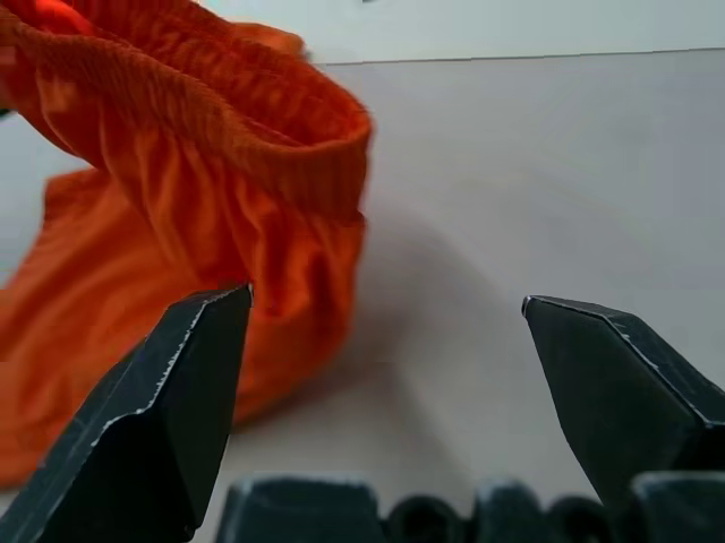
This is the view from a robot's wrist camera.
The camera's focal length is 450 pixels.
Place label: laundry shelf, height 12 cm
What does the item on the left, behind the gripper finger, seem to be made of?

Soft woven cloth

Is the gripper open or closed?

The gripper is open, with a wide gap between its two fingers.

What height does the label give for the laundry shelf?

The label gives a height of 12 cm.

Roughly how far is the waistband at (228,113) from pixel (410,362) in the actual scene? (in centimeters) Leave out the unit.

10

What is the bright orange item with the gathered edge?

It looks like a piece of clothing with an elastic waistband, probably shorts or pants.

